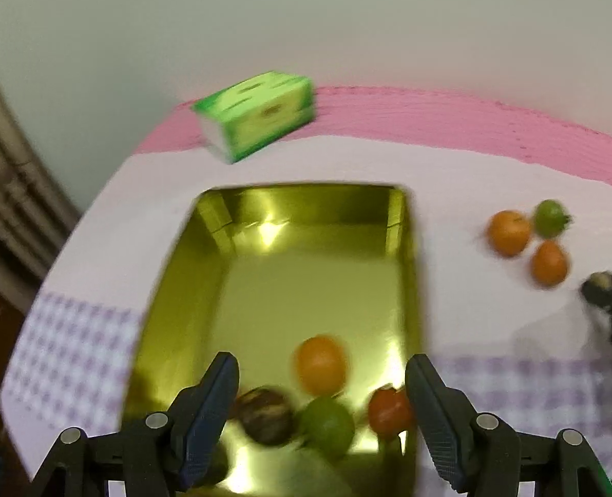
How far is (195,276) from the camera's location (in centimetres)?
25.1

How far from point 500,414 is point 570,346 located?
0.089 meters

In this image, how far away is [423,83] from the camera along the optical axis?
418 mm

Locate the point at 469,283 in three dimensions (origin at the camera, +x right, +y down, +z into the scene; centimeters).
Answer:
(12.9, 2.6, 22.6)

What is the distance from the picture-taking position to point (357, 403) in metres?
0.185

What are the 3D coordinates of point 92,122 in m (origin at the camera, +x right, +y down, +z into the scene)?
(-0.526, -0.321, 0.605)

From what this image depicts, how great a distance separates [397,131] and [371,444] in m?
0.343

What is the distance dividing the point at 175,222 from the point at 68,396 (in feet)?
0.694

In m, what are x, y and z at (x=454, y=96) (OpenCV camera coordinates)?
(0.224, -0.241, 0.409)

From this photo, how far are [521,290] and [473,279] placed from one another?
4.5cm

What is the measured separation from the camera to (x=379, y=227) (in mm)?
269

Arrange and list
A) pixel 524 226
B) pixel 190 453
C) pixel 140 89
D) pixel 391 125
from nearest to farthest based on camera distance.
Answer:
pixel 190 453 → pixel 524 226 → pixel 391 125 → pixel 140 89

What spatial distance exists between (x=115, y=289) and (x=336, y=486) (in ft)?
0.865

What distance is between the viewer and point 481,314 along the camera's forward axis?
208 millimetres

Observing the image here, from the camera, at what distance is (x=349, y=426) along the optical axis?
0.153 meters

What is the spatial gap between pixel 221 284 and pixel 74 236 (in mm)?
260

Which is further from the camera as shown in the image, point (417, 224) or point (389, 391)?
point (417, 224)

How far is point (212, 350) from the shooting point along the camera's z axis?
0.221 meters

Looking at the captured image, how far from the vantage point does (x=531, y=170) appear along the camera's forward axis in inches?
11.81

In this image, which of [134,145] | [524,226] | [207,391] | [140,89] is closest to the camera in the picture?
[207,391]

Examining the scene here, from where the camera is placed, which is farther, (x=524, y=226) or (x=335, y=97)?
(x=335, y=97)

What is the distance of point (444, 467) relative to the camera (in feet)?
0.210

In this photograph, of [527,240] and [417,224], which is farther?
[417,224]
